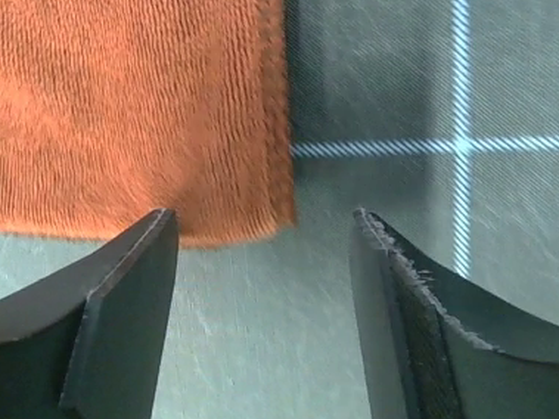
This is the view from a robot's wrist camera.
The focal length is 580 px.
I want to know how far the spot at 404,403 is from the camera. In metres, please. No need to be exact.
0.10m
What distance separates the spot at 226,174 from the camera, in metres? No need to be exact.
0.15m
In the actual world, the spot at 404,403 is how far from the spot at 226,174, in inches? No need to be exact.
3in
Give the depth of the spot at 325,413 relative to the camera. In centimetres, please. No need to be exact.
18cm
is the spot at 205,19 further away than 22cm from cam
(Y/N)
N
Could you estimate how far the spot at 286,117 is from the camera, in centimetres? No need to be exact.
15cm
